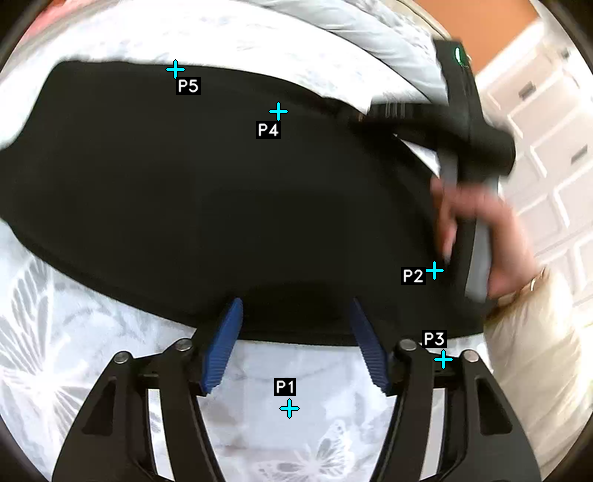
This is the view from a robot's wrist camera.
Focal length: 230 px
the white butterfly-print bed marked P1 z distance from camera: 104 millimeters
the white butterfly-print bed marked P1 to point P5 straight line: 271 millimeters
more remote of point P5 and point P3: point P5
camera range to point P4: 163 millimeters
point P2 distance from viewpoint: 184 millimeters
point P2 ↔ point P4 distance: 197 millimeters
